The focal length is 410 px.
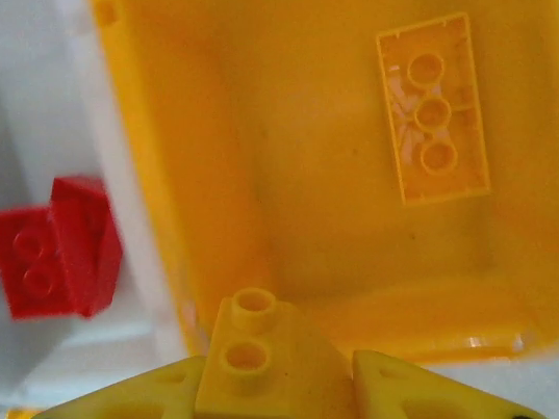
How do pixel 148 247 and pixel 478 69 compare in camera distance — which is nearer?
pixel 148 247

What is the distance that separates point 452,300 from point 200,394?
0.129m

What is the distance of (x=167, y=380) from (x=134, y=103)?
0.251 ft

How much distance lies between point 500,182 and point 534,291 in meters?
0.040

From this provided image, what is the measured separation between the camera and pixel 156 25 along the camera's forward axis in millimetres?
129

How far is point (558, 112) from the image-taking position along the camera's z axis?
0.100 meters

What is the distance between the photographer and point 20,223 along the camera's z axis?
16.6cm

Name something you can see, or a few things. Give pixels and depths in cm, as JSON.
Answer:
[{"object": "yellow brick", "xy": [263, 386], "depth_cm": 7.0}, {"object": "lone red brick", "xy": [55, 249], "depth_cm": 16.9}]

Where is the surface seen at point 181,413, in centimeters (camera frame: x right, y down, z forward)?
(-1.6, 3.3, 6.4)

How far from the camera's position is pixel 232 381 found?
0.070 meters

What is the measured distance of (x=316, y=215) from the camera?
18.7 centimetres

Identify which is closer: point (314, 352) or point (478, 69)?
point (314, 352)

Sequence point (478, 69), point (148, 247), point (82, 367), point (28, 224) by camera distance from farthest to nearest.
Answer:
point (82, 367)
point (28, 224)
point (478, 69)
point (148, 247)

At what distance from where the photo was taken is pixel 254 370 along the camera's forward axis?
0.232ft

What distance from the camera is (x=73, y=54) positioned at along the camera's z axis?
114 millimetres

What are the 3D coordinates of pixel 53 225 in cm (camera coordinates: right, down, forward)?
(-9.2, 0.6, 16.5)

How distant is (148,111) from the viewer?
0.385ft

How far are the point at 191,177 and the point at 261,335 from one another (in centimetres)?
6.9
